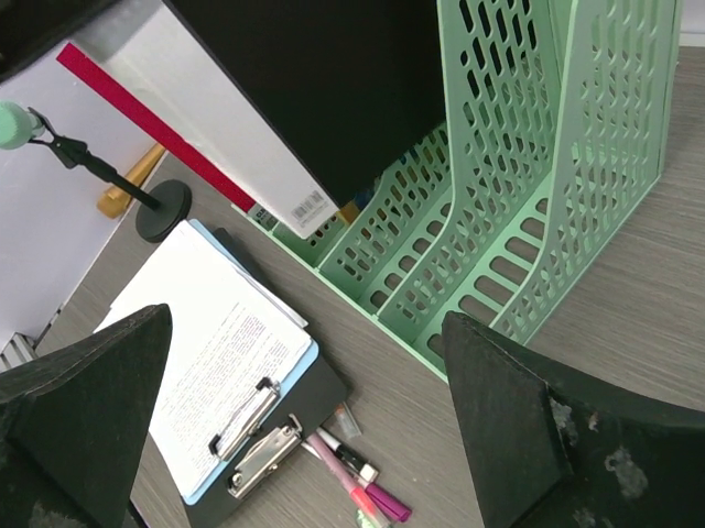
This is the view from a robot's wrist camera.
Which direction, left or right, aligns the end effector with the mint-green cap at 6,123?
Left
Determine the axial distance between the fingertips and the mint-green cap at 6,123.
About 28.8 centimeters
